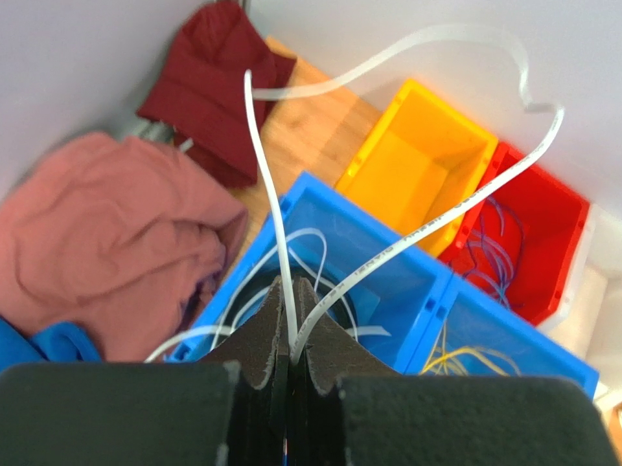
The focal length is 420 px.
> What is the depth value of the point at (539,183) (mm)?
468 mm.
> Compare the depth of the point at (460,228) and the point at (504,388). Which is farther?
The point at (460,228).
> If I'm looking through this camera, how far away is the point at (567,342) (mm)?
491 mm.
